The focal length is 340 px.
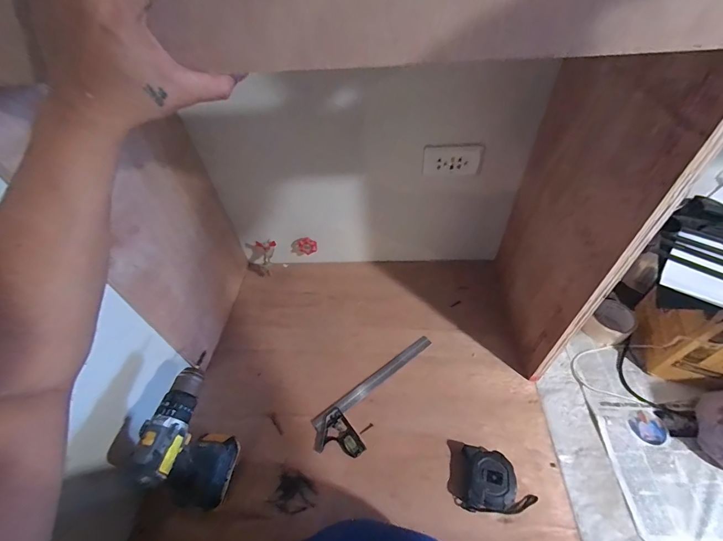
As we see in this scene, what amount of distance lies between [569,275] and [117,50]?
59.7cm

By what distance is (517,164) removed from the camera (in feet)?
2.227

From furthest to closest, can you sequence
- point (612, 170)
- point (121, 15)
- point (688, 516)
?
1. point (688, 516)
2. point (612, 170)
3. point (121, 15)

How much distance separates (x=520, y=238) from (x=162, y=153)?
70.7cm

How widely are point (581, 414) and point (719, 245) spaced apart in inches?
14.86

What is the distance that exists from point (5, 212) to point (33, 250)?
0.033 metres

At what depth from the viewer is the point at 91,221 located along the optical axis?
10.96 inches

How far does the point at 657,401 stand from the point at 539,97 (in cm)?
61.8

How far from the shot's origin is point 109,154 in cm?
26.3

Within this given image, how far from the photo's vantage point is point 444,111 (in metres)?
0.620

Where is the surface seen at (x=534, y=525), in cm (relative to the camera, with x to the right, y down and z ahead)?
(27.5, 40.4, 53.2)

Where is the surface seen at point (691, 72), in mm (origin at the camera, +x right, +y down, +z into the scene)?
(300, -180, 306)

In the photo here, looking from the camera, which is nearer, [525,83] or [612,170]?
[612,170]

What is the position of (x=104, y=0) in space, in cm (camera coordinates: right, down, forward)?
(-15.8, -16.5, 20.6)

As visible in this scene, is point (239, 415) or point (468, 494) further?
point (239, 415)

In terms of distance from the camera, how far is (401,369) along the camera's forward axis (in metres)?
0.719

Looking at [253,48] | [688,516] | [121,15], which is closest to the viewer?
[121,15]

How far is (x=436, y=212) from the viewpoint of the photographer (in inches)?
30.52

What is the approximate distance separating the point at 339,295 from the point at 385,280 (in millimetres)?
128

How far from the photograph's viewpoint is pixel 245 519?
56.8cm

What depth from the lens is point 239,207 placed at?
0.826 m

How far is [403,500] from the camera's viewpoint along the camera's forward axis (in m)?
0.555

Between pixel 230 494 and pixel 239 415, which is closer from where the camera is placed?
pixel 230 494
